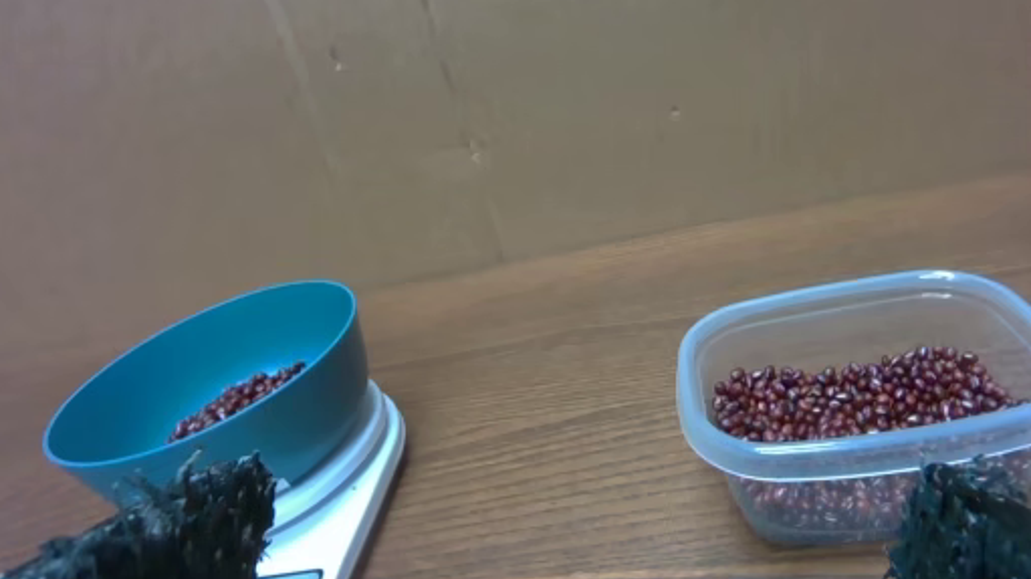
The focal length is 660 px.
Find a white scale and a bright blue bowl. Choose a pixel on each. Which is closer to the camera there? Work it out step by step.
White scale: pixel (327, 507), depth ≈ 35.1 cm
Bright blue bowl: pixel (287, 325), depth ≈ 44.6 cm
Compare the depths: 35.1 < 44.6
Closer: white scale
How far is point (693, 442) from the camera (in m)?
0.272
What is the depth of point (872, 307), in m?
0.334
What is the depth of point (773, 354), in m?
0.346
